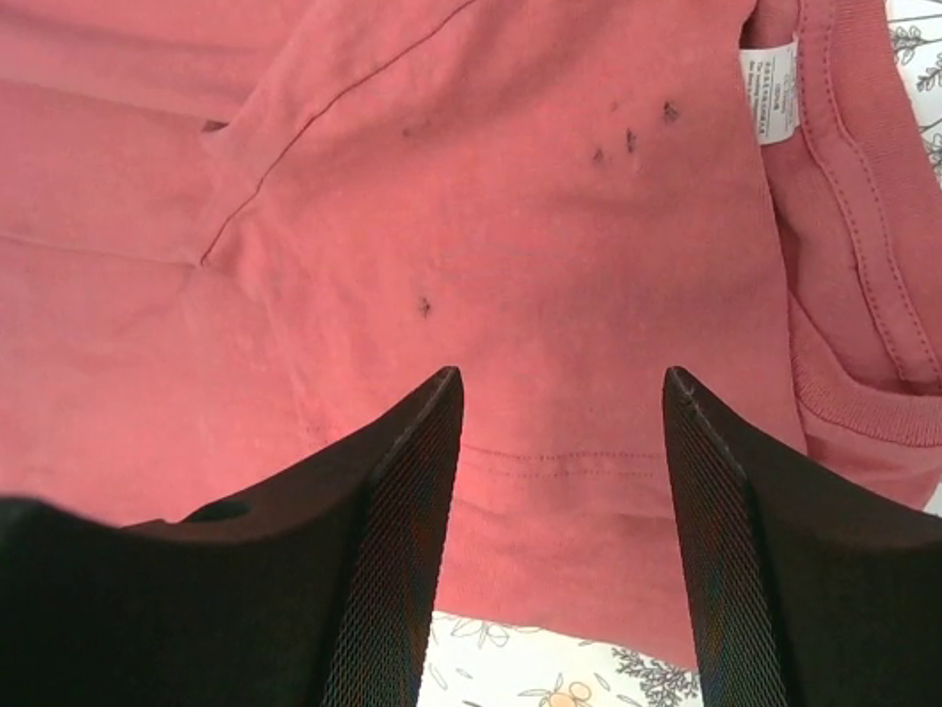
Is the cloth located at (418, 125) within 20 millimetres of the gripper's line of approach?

No.

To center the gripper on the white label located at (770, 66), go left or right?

Right.

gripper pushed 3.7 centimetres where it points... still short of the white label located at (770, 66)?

Yes.

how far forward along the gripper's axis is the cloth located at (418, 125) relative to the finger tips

Approximately 9.4 centimetres.

